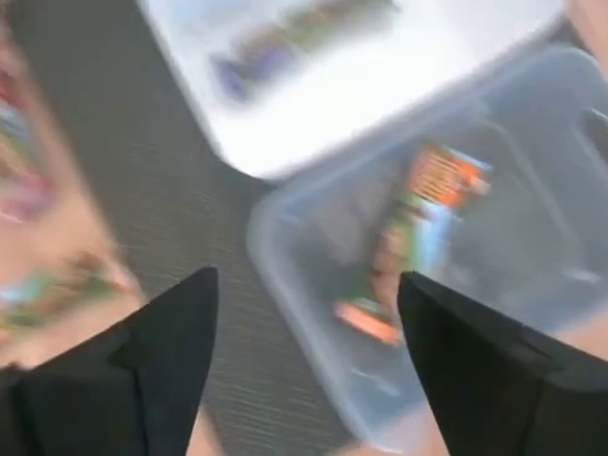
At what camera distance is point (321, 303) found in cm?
28.4

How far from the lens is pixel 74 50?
29.4 centimetres

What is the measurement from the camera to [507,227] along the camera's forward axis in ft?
0.95

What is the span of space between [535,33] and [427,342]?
294 millimetres

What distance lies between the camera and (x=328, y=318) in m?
0.28

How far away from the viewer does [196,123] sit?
29.2 cm

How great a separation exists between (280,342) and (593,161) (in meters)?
0.25

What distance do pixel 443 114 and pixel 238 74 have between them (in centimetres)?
14.5

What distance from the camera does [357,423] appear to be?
0.916 feet

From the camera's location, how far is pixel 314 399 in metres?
0.28

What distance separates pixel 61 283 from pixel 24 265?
4.1 centimetres

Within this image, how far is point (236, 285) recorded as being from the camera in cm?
28.4

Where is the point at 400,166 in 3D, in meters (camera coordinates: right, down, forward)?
(0.066, -0.043, 0.291)

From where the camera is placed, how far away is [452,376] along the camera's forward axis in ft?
0.28

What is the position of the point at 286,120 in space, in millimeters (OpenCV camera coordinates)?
(-13, -75, 289)

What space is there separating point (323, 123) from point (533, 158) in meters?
0.15

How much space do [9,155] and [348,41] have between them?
263mm

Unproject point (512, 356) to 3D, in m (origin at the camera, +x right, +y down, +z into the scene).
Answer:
(0.032, 0.020, 0.066)
